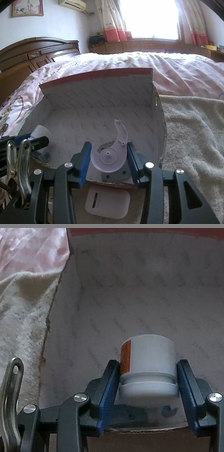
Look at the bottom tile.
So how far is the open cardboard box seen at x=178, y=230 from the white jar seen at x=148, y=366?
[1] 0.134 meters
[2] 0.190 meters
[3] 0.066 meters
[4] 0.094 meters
[1]
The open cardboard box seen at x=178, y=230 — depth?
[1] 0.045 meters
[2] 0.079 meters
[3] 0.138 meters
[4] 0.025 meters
[3]
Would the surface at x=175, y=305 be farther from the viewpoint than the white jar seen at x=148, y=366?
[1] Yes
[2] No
[1]
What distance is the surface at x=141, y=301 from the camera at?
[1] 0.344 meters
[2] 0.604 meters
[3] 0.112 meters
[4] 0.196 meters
[4]
